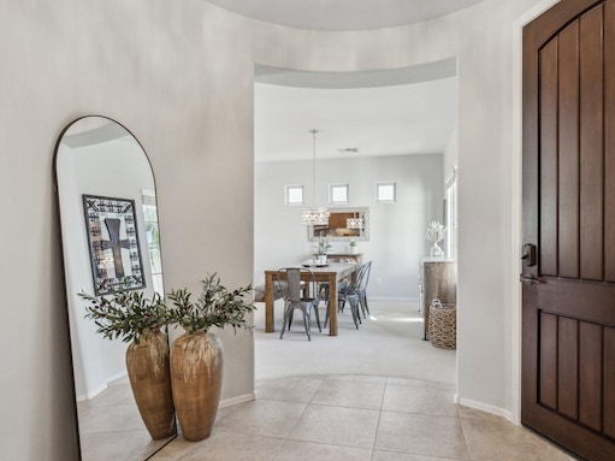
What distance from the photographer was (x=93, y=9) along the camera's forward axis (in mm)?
2071

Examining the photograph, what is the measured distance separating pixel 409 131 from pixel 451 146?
0.72 meters

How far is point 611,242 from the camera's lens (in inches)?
73.3

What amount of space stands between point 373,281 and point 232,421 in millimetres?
5858

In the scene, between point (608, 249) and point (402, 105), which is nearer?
point (608, 249)

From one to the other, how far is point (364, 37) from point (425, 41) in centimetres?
45

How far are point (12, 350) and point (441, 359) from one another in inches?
134

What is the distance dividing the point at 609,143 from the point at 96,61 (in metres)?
2.46

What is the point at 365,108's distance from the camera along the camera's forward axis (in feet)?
17.0

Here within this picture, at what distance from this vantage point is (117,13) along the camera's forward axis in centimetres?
222

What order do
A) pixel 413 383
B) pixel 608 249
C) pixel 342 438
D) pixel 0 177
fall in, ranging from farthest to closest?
pixel 413 383, pixel 342 438, pixel 608 249, pixel 0 177

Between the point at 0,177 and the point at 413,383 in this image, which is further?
the point at 413,383

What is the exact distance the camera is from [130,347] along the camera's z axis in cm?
213

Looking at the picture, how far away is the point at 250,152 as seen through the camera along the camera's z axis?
9.85 feet

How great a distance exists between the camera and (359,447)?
2.21m

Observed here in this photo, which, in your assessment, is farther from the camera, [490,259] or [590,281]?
[490,259]

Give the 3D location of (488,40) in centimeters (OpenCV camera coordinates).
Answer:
(117, -123, 269)

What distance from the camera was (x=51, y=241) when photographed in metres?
1.82

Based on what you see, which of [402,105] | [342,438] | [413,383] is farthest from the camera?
[402,105]

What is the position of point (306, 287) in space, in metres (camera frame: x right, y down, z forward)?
(-0.01, 0.79, 5.77)

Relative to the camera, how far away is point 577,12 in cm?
209

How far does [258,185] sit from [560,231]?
7.14m

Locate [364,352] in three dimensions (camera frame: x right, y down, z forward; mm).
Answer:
(578, 1237, 4194)
